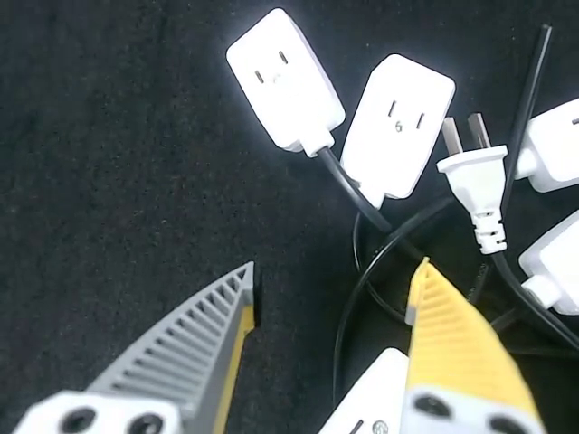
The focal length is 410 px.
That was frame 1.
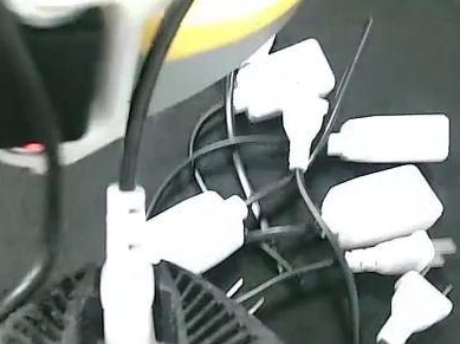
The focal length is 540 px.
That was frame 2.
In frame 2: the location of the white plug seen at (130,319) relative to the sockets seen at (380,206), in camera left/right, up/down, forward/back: 113 millimeters to the left, 19 millimeters down and 143 millimeters back
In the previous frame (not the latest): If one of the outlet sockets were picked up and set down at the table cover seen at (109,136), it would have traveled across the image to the left.
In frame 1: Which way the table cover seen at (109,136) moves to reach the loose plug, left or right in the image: right.
